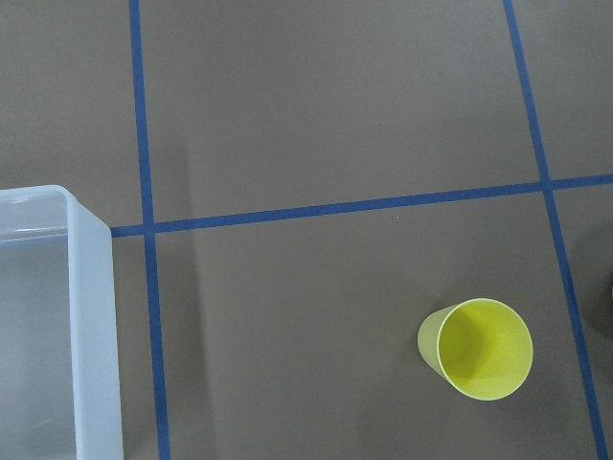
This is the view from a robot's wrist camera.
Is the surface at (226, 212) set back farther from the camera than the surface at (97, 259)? yes
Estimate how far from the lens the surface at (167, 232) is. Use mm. Approximately 425 millimeters.
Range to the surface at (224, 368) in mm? Depth: 409 millimeters.
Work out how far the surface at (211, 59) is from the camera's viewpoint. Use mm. That's 456 millimeters.
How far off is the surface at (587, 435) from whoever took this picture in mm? 421 millimeters from the camera.
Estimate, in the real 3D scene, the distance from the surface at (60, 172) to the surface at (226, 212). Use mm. Estimated: 163 millimeters.
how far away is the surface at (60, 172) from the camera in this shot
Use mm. That's 427 millimeters.
